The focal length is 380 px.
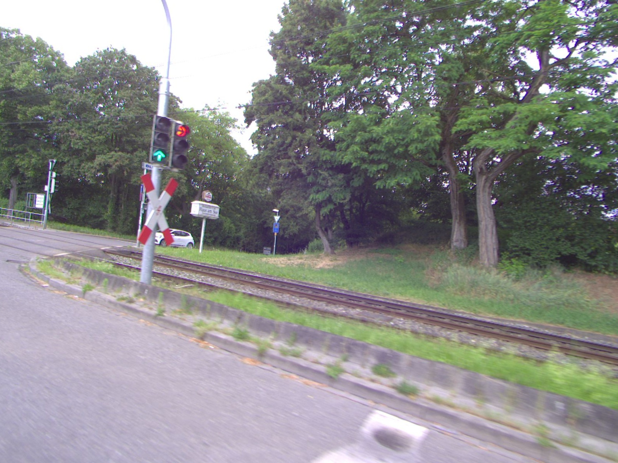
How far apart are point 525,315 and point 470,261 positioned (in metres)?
6.32

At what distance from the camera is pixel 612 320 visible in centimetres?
1085

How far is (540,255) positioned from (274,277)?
11.0 m

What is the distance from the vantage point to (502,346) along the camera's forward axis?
8480 millimetres

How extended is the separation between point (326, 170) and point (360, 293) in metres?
7.33

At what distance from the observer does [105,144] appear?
1093 inches

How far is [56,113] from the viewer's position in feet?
88.4

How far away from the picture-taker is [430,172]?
719 inches

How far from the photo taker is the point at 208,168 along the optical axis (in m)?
39.7

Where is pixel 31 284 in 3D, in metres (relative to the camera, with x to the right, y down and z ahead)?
(-5.54, 1.01, 7.56)

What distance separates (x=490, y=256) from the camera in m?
16.7

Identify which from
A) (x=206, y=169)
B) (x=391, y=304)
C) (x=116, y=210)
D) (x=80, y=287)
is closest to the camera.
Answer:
(x=80, y=287)

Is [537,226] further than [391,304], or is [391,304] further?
[537,226]

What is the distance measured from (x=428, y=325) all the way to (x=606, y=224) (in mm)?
10103

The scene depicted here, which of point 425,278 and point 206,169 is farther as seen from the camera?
point 206,169

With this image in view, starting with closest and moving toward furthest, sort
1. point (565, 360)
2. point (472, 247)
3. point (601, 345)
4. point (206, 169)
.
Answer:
point (565, 360) → point (601, 345) → point (472, 247) → point (206, 169)

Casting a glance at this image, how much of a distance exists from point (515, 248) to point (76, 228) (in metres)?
27.9

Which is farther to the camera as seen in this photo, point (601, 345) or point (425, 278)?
point (425, 278)

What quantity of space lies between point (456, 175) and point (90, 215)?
2849 centimetres

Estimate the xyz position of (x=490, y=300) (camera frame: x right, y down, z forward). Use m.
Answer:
(6.05, 2.21, 12.66)

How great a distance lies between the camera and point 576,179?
14.4 meters

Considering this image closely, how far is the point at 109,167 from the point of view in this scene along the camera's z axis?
31870mm

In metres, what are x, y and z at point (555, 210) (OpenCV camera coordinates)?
(9.81, -0.78, 15.21)
